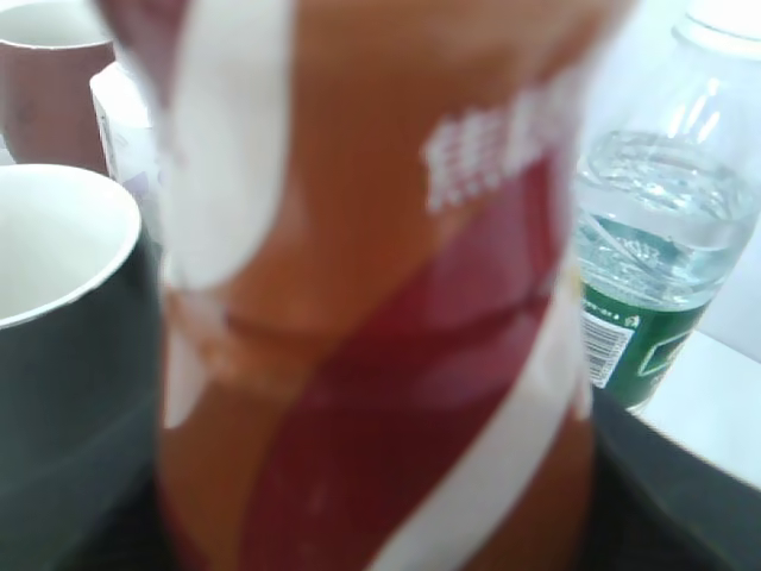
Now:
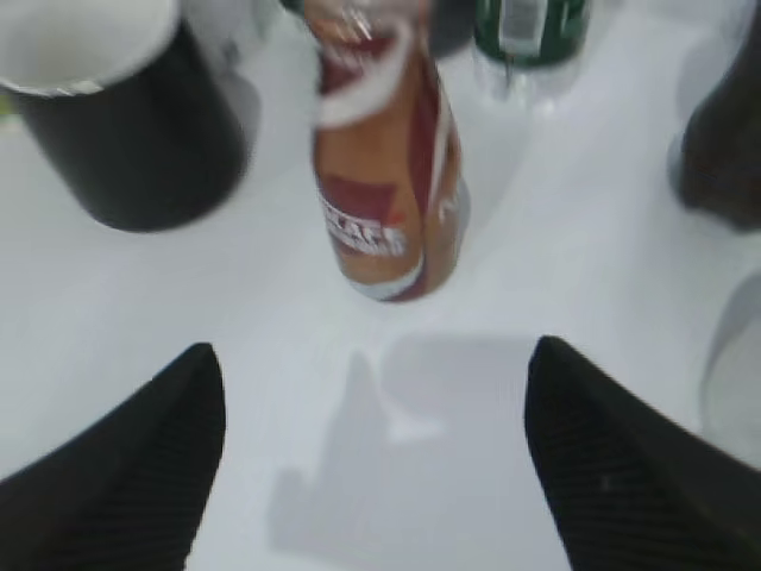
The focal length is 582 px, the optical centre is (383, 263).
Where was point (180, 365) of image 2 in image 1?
on the gripper
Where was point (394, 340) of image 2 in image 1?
out of view
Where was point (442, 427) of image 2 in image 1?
out of view
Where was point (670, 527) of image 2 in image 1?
on the gripper
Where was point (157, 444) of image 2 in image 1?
on the gripper
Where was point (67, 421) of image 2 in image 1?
out of view
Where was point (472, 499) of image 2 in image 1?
out of view
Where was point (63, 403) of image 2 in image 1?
out of view
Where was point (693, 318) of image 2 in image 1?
out of view
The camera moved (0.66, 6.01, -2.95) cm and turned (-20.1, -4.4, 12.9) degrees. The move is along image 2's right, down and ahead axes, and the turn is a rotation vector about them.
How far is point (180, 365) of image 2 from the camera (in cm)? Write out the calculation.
In image 1: it moves with the camera, so can't triangulate
Estimated depth ~ 10.5 cm
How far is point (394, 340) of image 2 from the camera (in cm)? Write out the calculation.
In image 1: out of view, so can't triangulate
Estimated depth ~ 19.3 cm
